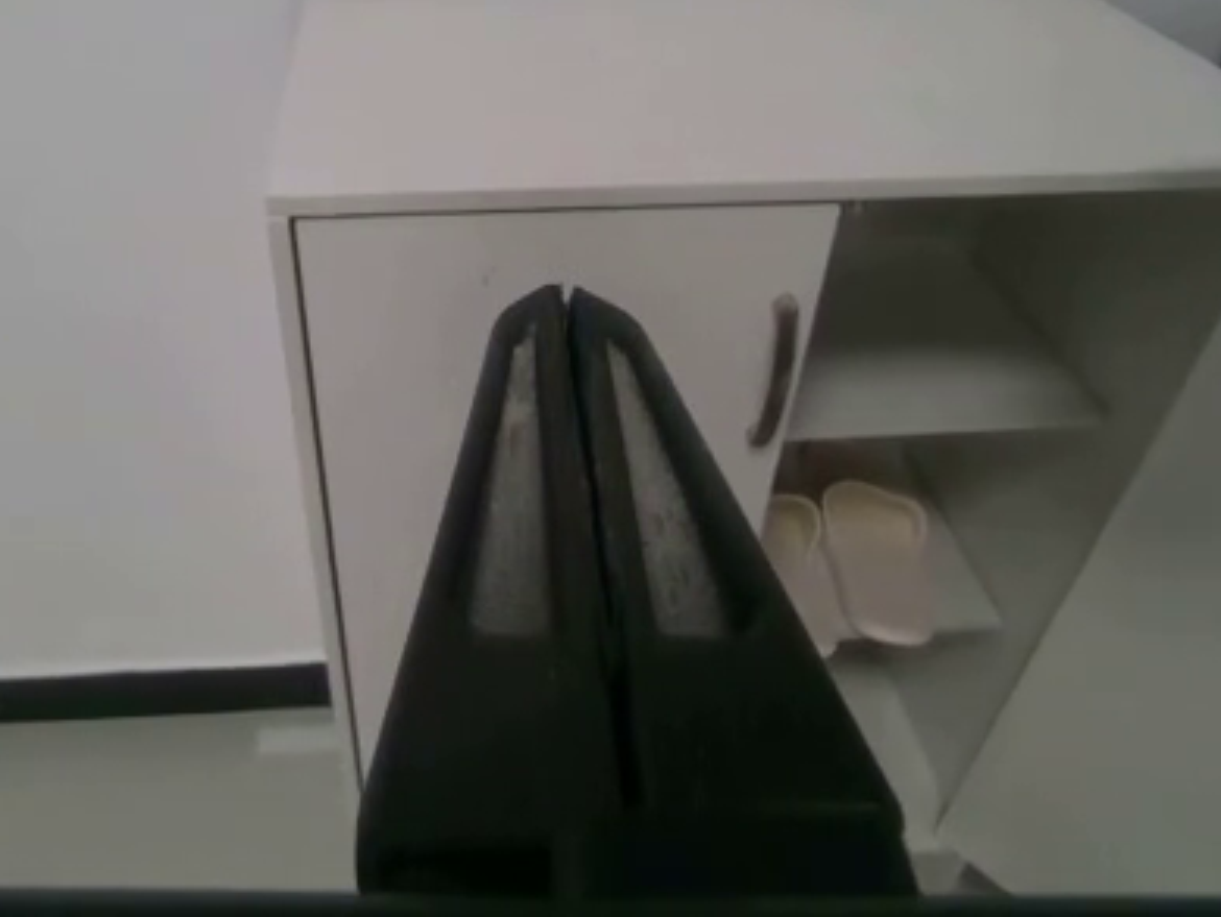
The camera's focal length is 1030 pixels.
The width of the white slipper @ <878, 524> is 65 millimeters.
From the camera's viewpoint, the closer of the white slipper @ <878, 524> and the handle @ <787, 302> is the handle.
